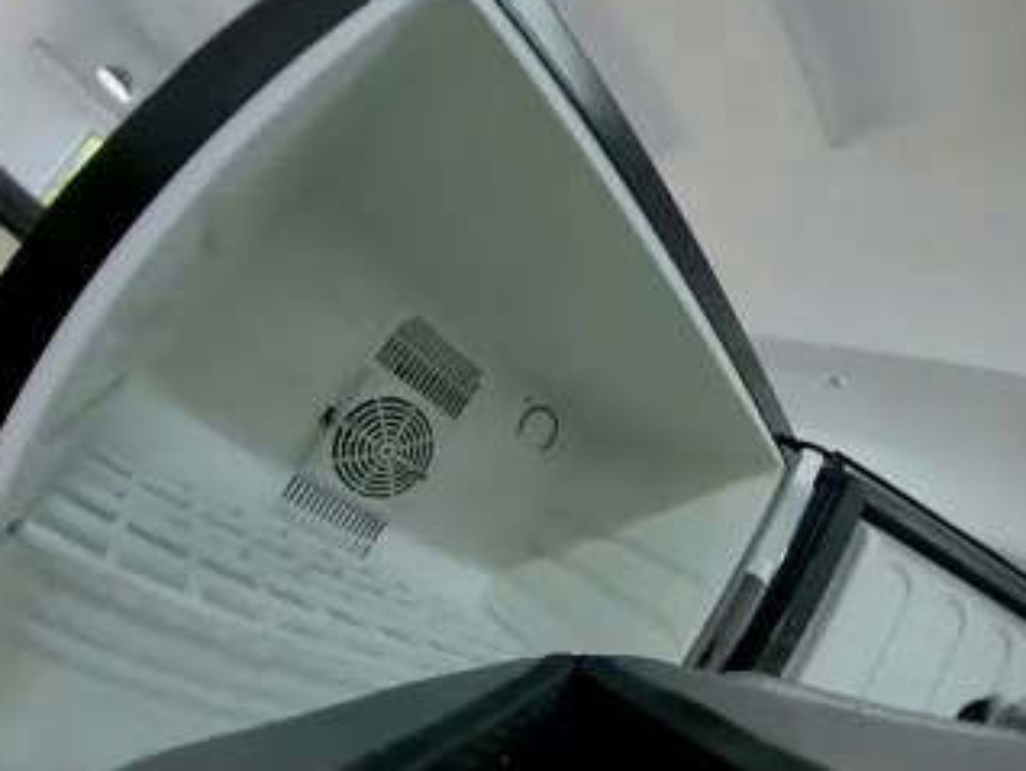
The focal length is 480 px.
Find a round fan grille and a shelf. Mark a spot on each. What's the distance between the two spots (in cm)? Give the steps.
Round fan grille: pixel (379, 450), depth: about 35.8 cm
Shelf: pixel (237, 562), depth: about 22.0 cm
Difference in the image plane: about 5.8 cm
Depth difference = 35.8 - 22.0 = 13.8 cm
Total distance = sqrt(difference in the image plane^2 + depth difference^2) = sqrt(5.8^2 + 13.8^2) = 15.0 cm
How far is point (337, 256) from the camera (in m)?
0.31
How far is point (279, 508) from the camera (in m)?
0.32
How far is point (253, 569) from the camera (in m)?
0.23
